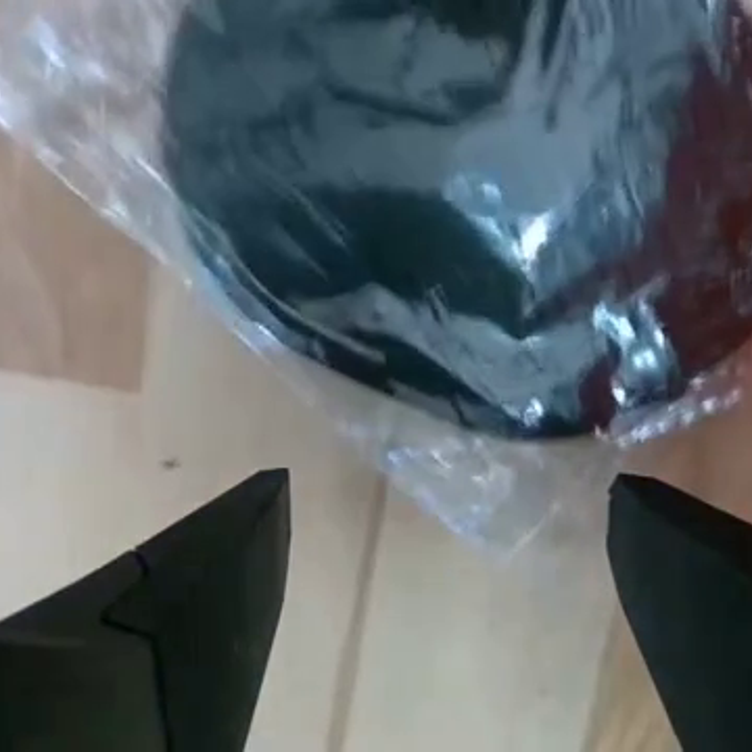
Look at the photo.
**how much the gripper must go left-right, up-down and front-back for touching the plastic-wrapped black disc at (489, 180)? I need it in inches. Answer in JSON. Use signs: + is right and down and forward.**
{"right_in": 0, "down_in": -2, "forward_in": 0}

